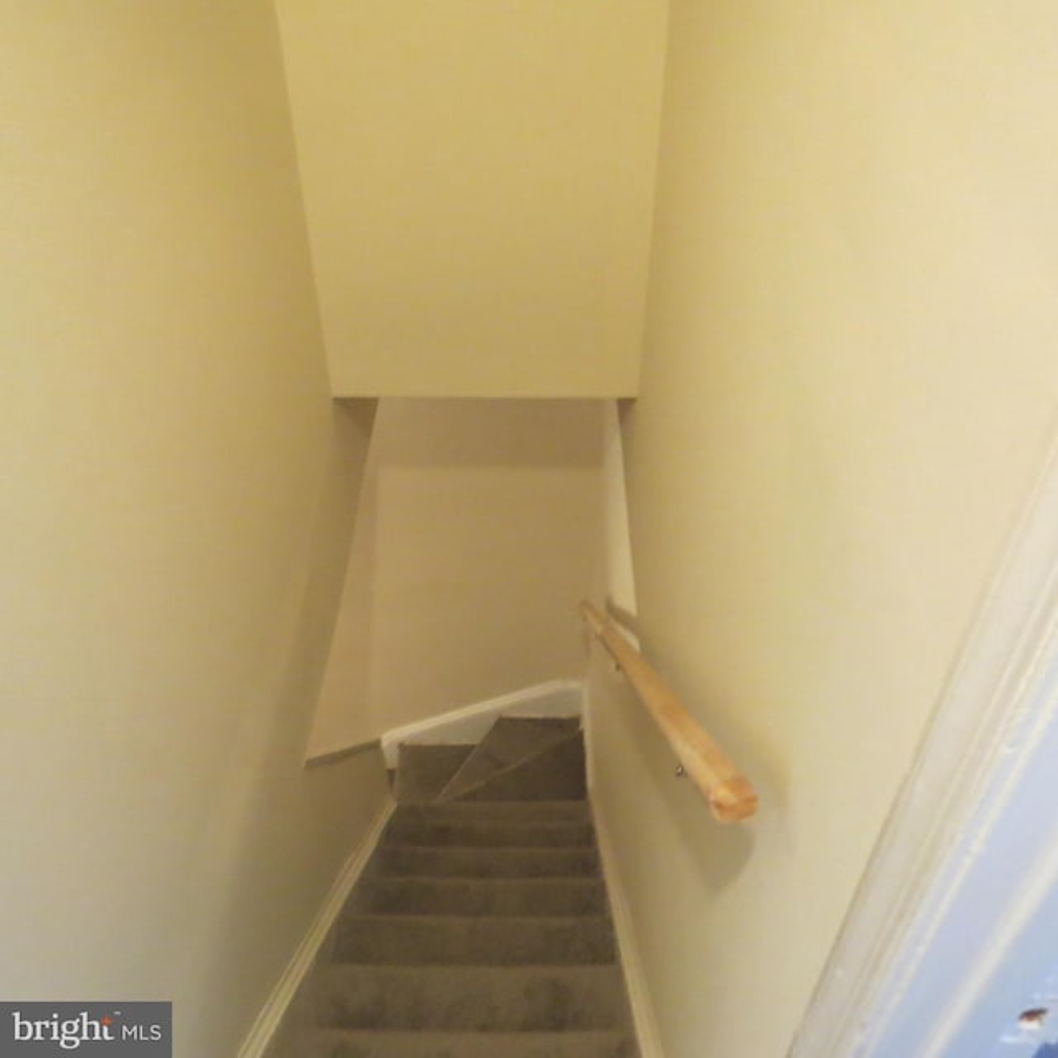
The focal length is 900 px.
- Has the white baseboard trim located at (486,714) got more than 8.7 m of space between it and the camera? Write 1 for yes and 0 for no.
- 0
- Would you say the spot at (516,197) or the spot at (1047,903) is farther from the camera?
- The spot at (516,197), it's more distant.
- If you stretched a string from the gray carpet stair tread located at (471,1045) straight to the white baseboard trim located at (486,714), how long would it be? (in m)
- The distance is about 2.08 m.
